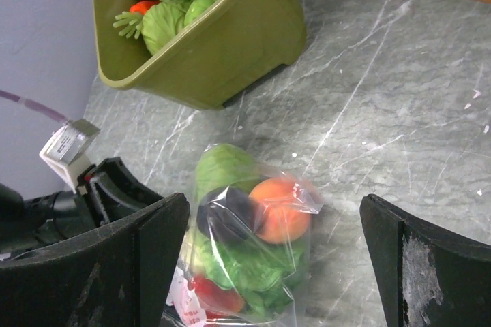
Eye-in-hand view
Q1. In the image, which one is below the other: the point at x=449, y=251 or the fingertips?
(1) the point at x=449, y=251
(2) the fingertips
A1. 1

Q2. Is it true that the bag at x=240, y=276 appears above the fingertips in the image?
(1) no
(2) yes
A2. 1

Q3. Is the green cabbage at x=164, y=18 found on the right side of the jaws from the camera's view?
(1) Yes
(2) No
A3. 2

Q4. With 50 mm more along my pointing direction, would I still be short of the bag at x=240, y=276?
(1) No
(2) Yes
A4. 1

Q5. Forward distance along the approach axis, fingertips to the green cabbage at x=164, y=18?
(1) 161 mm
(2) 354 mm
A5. 2

